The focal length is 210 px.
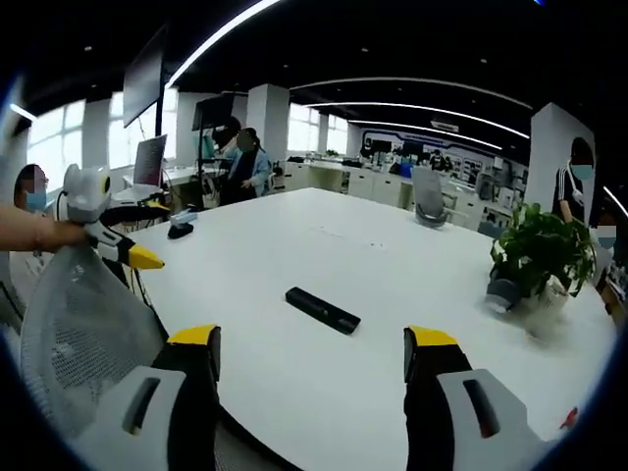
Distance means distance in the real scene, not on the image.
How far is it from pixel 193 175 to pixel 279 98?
3.181 m

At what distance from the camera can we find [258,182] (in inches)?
89.96

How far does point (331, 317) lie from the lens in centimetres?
33.8

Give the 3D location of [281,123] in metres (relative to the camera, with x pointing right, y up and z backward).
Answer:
(-0.716, 2.562, -4.197)

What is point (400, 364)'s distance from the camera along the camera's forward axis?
0.836 ft

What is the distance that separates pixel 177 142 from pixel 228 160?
2.797m

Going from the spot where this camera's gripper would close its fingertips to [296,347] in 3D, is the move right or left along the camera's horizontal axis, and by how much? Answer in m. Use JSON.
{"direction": "left", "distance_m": 0.036}

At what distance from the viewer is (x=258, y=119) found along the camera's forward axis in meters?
3.938

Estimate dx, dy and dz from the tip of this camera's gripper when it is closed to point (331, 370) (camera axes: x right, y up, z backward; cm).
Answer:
(1.6, -14.0, -12.4)

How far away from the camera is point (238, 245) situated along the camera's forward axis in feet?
1.914

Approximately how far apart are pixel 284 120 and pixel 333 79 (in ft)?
4.880

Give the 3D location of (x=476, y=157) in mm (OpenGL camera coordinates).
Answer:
(4428, 2099, -3974)

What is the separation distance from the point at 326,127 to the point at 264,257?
5832 millimetres

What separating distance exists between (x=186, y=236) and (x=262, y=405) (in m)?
0.589

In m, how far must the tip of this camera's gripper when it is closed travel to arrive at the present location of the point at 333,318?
0.229

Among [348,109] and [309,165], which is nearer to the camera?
[309,165]

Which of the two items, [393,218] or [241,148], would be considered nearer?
[393,218]

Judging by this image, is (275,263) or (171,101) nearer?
(275,263)

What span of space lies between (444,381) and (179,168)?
3647mm

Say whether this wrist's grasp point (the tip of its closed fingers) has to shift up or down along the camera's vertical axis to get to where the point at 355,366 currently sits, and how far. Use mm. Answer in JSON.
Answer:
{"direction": "down", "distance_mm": 140}

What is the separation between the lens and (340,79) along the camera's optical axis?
3.309m

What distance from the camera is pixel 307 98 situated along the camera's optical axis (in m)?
4.626

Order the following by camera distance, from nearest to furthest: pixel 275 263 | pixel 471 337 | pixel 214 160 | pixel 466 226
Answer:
pixel 471 337 → pixel 275 263 → pixel 214 160 → pixel 466 226

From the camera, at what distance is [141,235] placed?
0.586 meters

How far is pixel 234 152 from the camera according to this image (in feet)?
6.832

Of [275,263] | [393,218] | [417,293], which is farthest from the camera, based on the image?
[393,218]

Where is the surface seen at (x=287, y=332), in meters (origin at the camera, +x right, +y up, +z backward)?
(-0.042, -0.162, -0.316)
